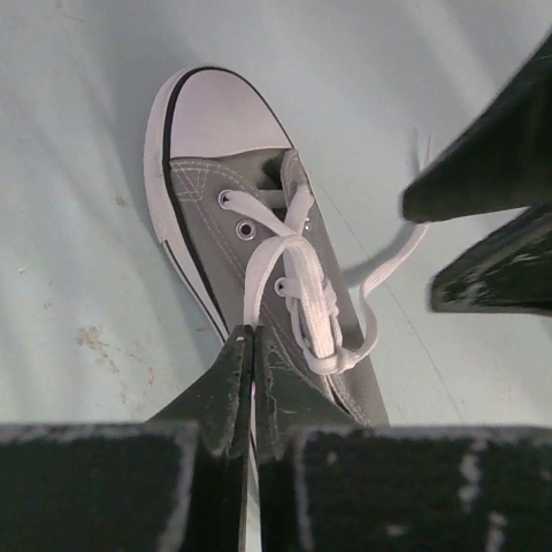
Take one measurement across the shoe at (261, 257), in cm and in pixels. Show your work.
True span: about 7.4 cm
Endpoints: (191, 291), (324, 228)
Span in the image = sqrt((324 - 191)^2 + (291 - 228)^2) = 147 px
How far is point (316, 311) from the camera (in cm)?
20.6
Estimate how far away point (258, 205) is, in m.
0.22
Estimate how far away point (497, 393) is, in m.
0.34
